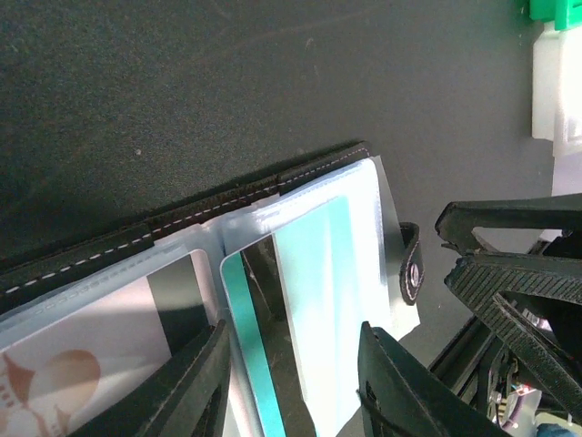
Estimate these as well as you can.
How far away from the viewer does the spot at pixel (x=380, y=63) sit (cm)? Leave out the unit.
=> 15.4
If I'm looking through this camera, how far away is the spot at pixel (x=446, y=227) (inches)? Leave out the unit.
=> 6.2
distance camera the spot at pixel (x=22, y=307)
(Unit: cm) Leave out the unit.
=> 6.7
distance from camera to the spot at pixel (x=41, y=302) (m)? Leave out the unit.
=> 0.070
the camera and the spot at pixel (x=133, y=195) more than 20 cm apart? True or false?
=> False.
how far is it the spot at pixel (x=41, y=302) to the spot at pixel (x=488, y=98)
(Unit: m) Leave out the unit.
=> 0.300
